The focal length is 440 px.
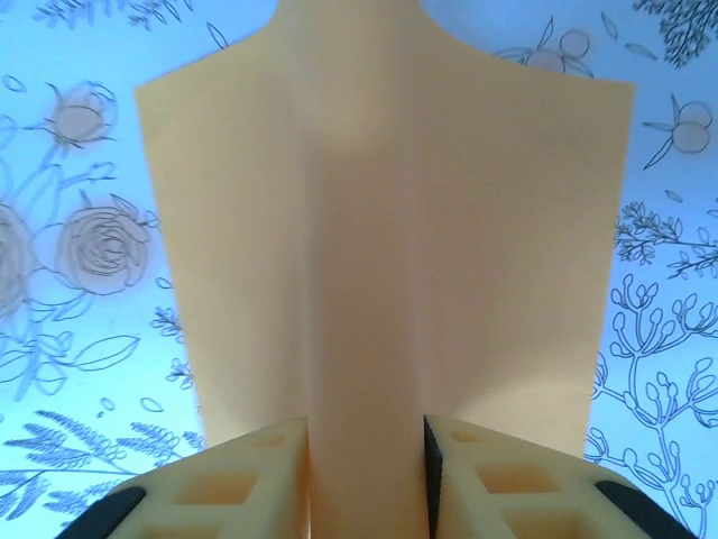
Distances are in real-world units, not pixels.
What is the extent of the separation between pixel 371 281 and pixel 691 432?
0.12 metres

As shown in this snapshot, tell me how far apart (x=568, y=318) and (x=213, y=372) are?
0.348 ft

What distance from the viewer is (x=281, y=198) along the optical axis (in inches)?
4.92

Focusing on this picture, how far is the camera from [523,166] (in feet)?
0.41

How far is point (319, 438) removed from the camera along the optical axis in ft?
0.27

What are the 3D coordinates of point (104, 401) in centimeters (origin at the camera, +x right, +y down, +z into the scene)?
(-7.8, 4.0, 13.1)

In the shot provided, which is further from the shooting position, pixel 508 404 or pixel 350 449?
pixel 508 404

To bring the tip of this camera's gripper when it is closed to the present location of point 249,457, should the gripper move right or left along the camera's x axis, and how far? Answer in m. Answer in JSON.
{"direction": "left", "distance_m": 0.020}

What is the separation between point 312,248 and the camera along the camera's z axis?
88 millimetres

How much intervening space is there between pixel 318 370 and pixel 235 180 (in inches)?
2.63

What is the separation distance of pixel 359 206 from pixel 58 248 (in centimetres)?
9.9

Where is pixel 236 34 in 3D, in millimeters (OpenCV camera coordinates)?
(-37, -68, 126)

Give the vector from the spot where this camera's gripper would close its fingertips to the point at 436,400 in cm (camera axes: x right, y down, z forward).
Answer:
(2.0, 0.2, 3.3)

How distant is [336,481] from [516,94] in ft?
0.36

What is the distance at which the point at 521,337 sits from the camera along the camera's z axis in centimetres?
12.8

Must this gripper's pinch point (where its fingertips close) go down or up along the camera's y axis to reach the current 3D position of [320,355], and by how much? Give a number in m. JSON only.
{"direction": "up", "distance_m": 0.019}

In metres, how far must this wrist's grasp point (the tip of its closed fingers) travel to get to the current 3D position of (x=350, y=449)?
0.01

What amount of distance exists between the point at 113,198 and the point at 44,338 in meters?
0.05

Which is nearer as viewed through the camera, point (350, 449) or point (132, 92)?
point (350, 449)

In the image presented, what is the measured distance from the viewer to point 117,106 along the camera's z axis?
12.7cm

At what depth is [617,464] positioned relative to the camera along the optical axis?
0.13 m

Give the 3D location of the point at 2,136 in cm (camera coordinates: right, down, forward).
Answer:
(-10.5, -3.9, 12.7)

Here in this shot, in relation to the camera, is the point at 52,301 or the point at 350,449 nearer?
the point at 350,449

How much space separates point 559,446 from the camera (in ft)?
0.43

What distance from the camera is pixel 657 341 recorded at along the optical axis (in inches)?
5.15
